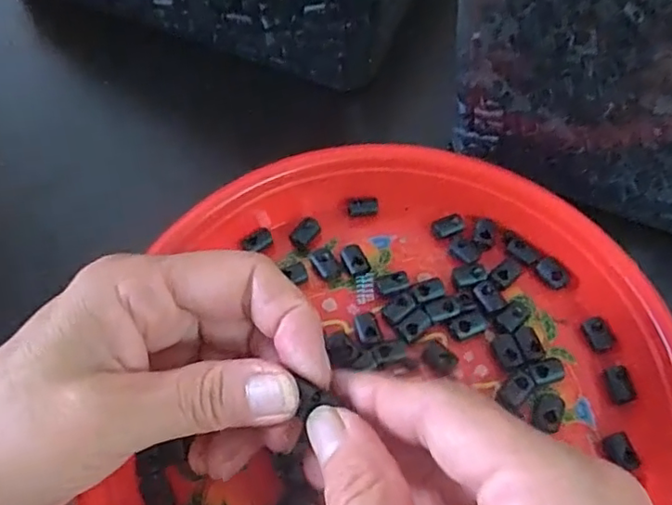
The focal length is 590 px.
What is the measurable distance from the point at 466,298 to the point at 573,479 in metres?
0.155

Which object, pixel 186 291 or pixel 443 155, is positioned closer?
pixel 186 291

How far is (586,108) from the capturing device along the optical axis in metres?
0.301

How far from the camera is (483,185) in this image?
29.2 centimetres

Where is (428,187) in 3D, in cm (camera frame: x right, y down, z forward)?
(4.6, -3.2, 29.7)

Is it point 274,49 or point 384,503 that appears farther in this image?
point 274,49

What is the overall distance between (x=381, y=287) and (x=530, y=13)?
0.553 ft

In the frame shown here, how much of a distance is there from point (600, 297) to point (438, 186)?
0.092 m

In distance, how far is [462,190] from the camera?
11.60 inches

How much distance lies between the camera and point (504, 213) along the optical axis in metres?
0.292

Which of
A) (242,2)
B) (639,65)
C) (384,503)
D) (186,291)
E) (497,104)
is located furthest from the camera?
(639,65)

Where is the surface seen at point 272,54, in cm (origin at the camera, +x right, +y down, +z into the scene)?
(-3.6, -11.2, 33.5)

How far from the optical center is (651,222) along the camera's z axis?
29.4 cm

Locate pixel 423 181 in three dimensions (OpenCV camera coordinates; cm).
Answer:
(4.4, -3.6, 29.6)

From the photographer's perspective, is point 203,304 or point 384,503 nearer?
point 384,503

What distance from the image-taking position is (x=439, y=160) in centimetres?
29.1

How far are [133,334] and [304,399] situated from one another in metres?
0.054

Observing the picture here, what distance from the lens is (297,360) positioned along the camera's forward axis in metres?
0.174

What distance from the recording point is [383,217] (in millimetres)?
299

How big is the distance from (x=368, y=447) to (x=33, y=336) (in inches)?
3.89

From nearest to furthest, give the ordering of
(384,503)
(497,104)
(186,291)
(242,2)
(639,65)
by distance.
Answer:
(384,503) → (186,291) → (497,104) → (242,2) → (639,65)

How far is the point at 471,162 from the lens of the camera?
0.951 ft

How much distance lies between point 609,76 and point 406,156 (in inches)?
5.26
